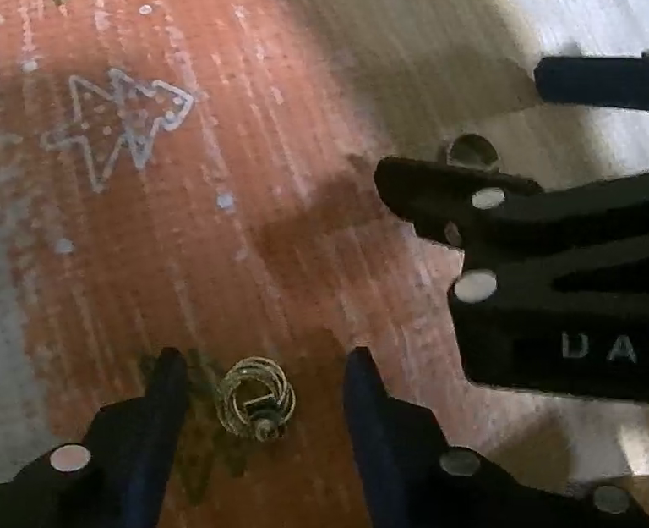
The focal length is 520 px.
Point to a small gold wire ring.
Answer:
(258,405)

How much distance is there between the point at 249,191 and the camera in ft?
0.45

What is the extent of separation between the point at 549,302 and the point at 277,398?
74 millimetres

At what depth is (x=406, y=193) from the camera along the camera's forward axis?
0.430ft

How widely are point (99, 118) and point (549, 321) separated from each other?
121 millimetres

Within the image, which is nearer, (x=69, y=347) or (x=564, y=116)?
(x=69, y=347)

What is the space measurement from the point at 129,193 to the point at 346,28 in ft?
0.29

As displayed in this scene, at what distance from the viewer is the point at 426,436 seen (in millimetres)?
88

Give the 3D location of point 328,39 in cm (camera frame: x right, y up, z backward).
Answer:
(0.2, 7.2, -15.7)

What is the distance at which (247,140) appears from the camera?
14.1cm

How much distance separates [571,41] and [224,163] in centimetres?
16.1

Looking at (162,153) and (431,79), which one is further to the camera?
(431,79)

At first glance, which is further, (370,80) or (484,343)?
(370,80)

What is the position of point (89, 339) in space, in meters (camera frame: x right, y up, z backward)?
(-0.056, -0.019, -0.116)

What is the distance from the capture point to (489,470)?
3.07 inches

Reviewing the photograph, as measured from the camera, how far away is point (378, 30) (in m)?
0.16

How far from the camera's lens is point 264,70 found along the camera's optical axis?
0.15 metres

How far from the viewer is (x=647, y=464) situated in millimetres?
153

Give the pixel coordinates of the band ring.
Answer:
(471,150)
